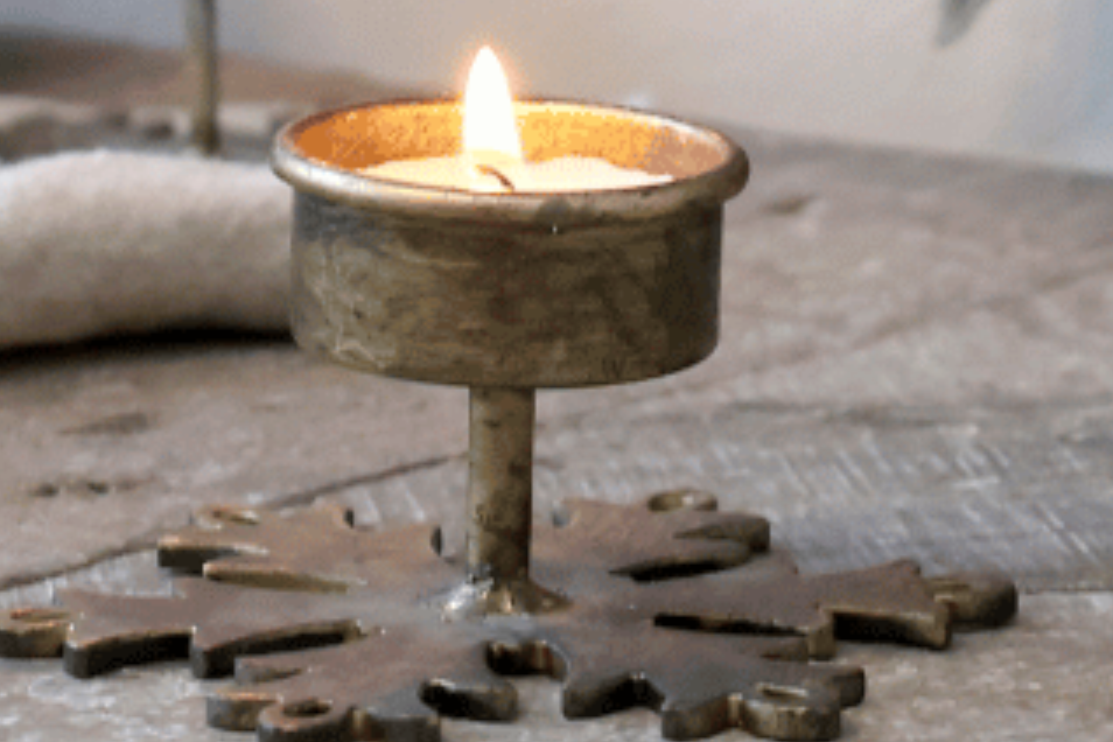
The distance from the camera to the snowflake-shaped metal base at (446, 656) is 0.371 m.
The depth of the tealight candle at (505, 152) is 0.379 m.
